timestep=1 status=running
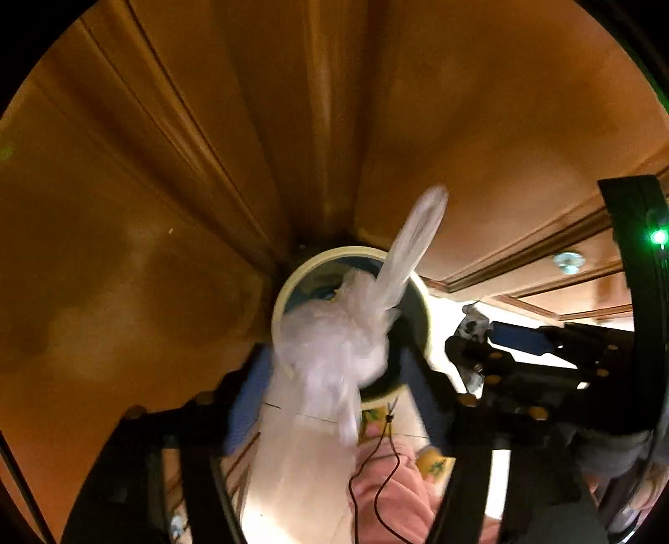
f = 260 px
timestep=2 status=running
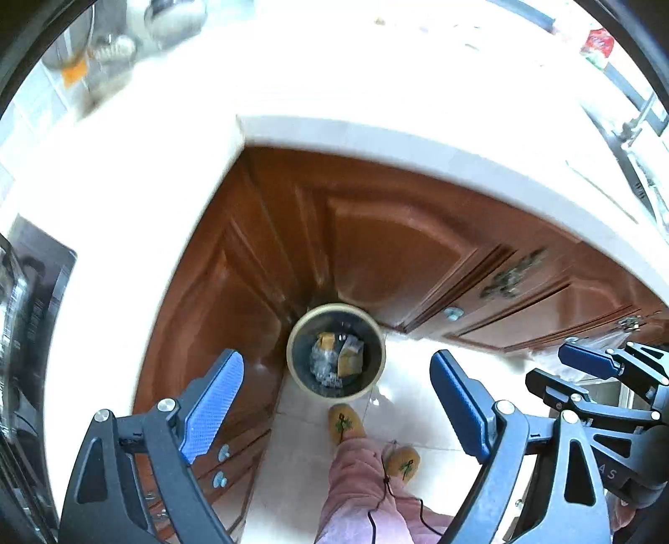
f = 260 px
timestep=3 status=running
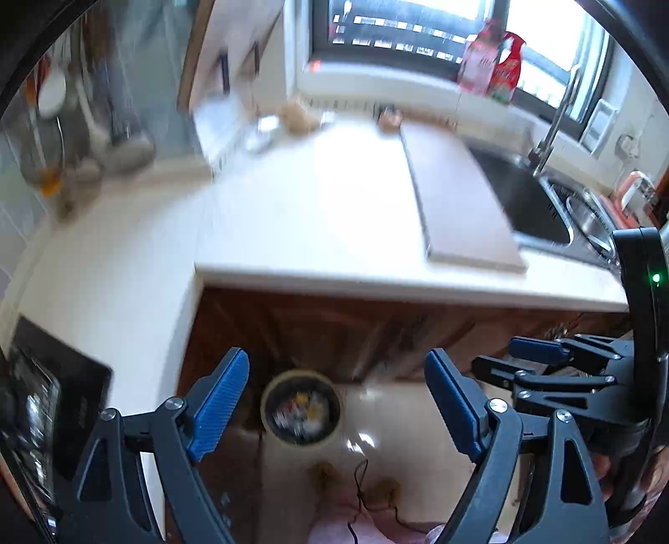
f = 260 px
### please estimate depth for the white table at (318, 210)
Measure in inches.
13.7

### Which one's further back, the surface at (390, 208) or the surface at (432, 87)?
surface at (432, 87)

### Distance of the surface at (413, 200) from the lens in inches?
14.6

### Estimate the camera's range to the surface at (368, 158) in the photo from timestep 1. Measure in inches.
7.6

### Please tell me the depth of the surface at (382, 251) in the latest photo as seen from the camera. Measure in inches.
12.4

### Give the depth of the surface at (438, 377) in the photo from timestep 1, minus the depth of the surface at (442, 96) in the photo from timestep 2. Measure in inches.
-2.8

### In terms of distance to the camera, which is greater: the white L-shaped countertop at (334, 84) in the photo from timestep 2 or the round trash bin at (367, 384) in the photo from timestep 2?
round trash bin

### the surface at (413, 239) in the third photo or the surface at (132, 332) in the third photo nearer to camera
surface at (132, 332) in the third photo

